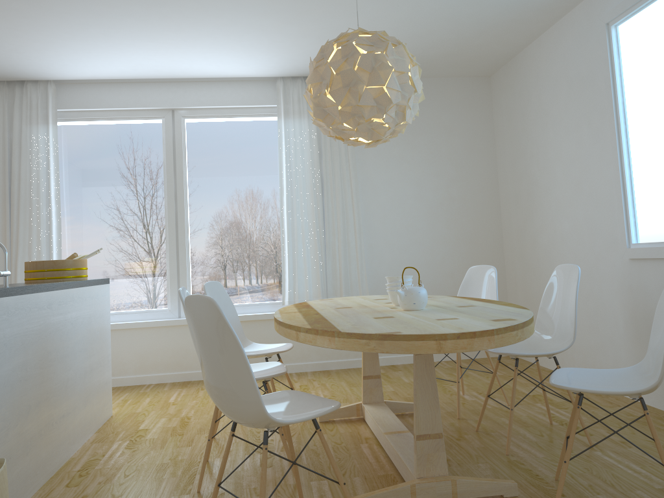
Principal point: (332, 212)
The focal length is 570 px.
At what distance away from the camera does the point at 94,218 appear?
5.18 m

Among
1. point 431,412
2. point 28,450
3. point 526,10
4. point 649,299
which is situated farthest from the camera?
point 526,10

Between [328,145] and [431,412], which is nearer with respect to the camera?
[431,412]

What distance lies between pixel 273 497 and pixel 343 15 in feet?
10.1

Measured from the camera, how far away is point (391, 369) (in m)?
5.09

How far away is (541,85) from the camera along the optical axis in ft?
15.3

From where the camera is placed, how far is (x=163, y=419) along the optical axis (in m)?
3.80

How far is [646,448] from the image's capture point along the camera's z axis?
2780 millimetres

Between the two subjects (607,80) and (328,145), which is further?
(328,145)

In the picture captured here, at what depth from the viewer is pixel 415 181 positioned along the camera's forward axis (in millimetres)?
5469

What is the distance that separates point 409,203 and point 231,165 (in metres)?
1.71

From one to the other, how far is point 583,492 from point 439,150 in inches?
143

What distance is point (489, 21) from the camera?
4294mm

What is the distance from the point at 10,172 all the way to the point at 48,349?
8.95 ft

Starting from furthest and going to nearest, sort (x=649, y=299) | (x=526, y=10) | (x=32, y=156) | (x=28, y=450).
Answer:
(x=32, y=156) → (x=526, y=10) → (x=649, y=299) → (x=28, y=450)

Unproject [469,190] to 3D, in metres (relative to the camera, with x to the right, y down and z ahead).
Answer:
(1.33, -0.22, 5.53)

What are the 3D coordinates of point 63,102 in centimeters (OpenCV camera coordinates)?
(-240, -99, 514)

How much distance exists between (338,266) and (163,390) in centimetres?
182

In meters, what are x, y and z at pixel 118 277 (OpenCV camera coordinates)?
(-1.91, 0.58, 5.15)

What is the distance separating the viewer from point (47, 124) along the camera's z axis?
5068 millimetres

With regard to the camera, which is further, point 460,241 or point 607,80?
point 460,241

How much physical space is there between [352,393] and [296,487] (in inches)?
69.0

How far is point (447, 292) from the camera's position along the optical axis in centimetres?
541
